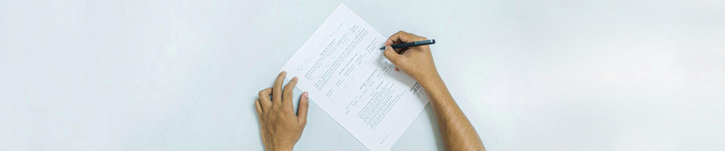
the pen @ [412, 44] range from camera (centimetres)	106.9
